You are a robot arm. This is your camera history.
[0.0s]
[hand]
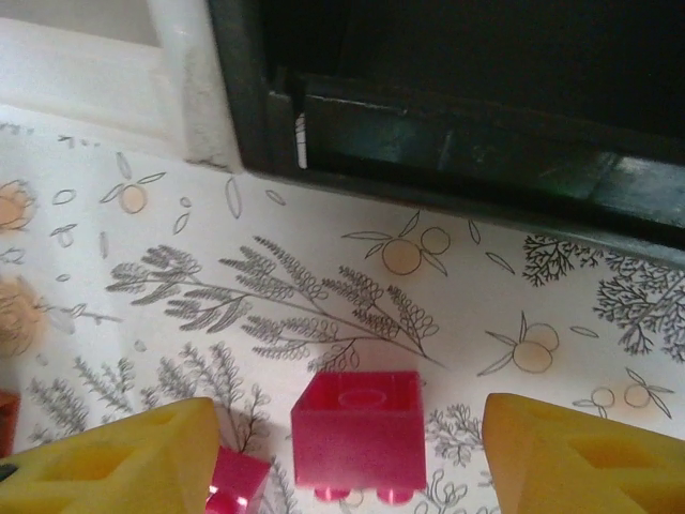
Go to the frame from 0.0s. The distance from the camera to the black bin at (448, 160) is 85 millimetres.
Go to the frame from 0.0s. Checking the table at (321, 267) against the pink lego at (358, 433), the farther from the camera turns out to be the table.
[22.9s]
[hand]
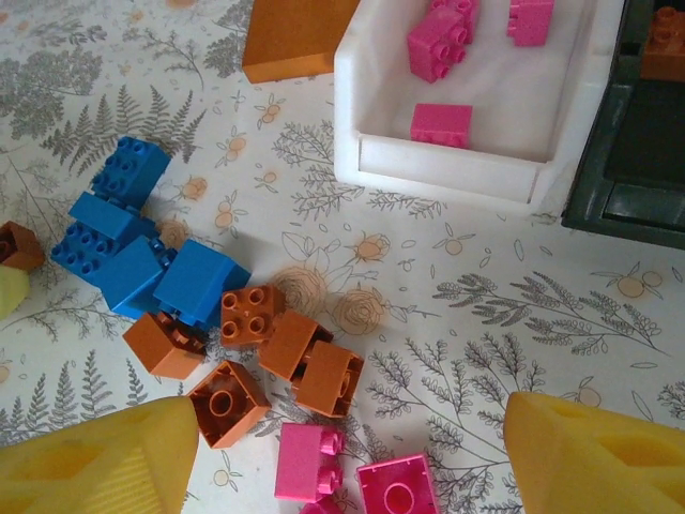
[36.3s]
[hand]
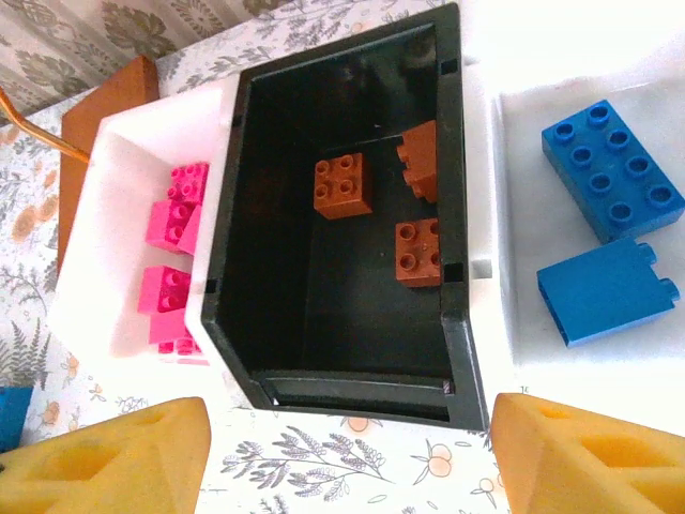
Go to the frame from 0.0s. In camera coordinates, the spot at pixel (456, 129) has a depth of 80 millimetres.
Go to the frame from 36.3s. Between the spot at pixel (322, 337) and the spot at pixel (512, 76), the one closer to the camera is the spot at pixel (512, 76).
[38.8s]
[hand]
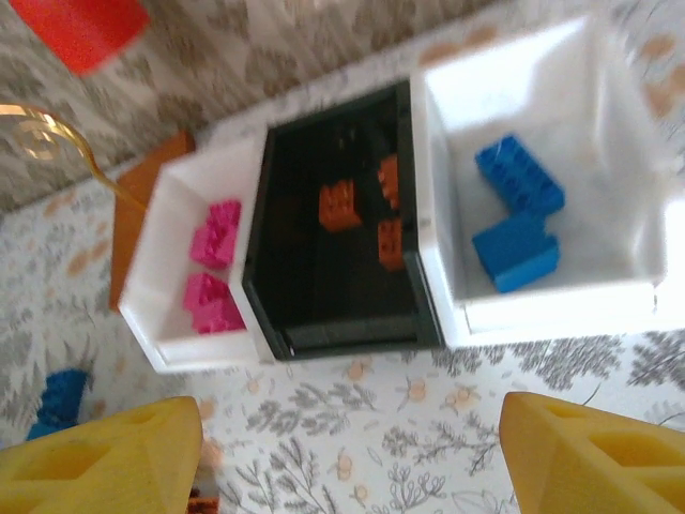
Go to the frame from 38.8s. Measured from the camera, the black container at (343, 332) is 272 millimetres away.
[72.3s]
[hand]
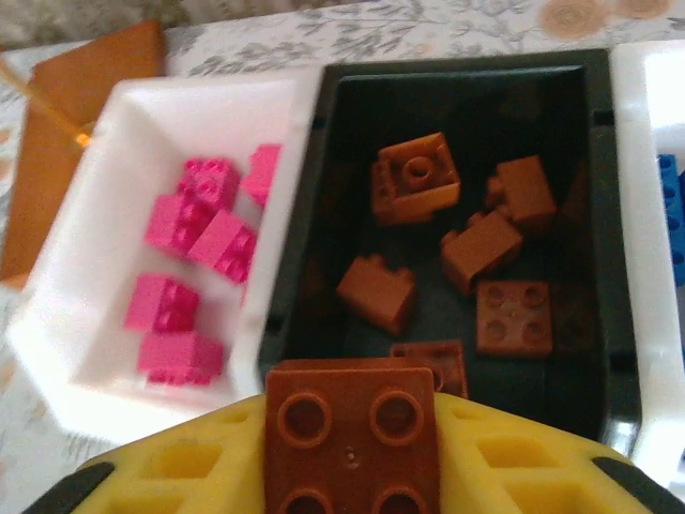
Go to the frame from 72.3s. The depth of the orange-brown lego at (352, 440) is 75 millimetres.
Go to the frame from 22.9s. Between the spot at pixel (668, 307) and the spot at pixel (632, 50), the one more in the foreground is the spot at pixel (632, 50).
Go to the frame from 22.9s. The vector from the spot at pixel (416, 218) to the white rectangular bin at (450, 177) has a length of 43 millimetres.
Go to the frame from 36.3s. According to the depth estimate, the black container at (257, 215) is 220 millimetres from the camera.
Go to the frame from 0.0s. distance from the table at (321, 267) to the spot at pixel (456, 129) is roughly 64 millimetres
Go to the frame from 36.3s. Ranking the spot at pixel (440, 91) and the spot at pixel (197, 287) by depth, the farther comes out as the spot at pixel (197, 287).
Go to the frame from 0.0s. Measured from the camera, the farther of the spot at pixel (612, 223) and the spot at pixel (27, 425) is the spot at pixel (27, 425).
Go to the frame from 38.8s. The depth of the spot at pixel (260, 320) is 284 millimetres.
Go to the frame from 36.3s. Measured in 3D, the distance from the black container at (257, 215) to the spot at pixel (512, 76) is 149 millimetres.
